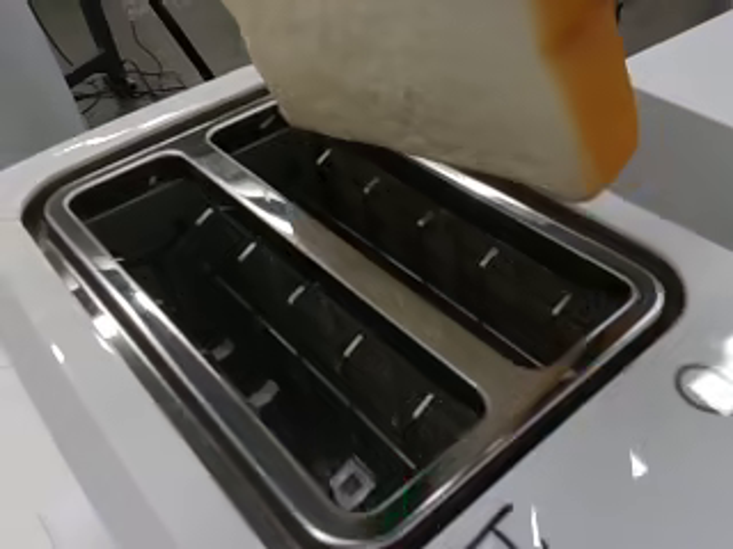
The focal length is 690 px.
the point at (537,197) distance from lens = 186 mm
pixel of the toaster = (147,481)
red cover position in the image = not found
